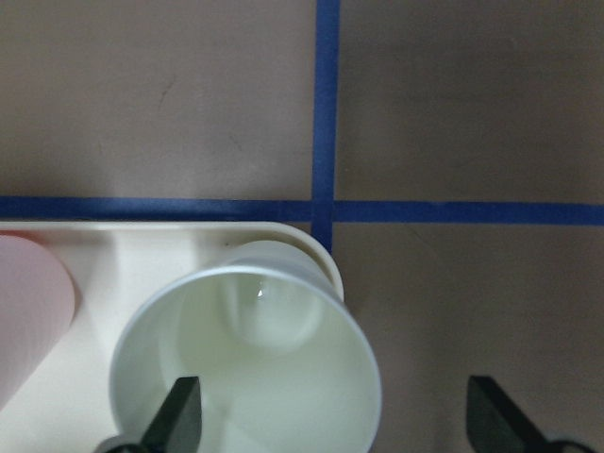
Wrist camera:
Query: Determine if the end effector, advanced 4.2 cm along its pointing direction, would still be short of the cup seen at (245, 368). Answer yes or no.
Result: No.
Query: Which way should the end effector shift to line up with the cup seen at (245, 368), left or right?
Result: Left, judging by the image.
